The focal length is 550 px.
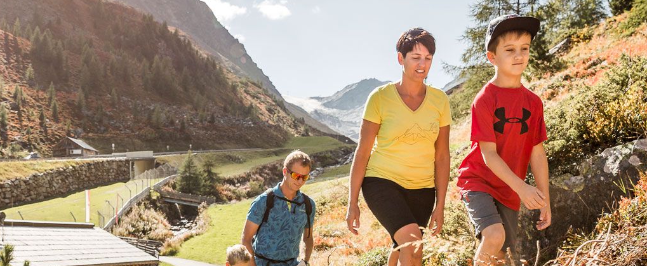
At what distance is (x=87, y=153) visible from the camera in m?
66.0

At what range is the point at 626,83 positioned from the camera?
770 cm

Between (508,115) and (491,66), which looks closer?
(508,115)

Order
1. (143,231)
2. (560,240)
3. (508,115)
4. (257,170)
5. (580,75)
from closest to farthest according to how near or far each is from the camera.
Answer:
(508,115) → (560,240) → (580,75) → (143,231) → (257,170)

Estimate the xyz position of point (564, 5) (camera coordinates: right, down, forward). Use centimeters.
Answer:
(1827, -978, 4446)

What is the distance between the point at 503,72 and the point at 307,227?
2.19 metres

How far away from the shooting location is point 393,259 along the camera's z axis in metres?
3.74

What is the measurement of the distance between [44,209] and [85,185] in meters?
10.3

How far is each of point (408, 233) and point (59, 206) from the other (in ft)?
145

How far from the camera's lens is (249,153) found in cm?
7645

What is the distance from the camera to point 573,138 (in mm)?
6588

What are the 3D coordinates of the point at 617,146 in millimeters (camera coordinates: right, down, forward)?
(3054, 142, 6126)

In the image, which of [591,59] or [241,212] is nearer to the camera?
[591,59]

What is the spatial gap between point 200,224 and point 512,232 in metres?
37.8

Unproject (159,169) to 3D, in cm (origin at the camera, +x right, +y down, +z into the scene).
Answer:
(-1620, 363, 5279)

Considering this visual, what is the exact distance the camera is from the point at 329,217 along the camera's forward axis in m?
18.7

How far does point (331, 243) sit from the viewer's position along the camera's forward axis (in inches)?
570

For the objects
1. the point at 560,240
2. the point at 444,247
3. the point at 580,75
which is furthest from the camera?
the point at 580,75

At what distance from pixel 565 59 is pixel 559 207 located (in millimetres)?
16024

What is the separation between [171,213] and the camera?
44084mm

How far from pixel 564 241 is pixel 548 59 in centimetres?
1633

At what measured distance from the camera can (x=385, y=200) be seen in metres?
3.68

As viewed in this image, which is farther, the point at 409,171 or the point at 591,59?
the point at 591,59
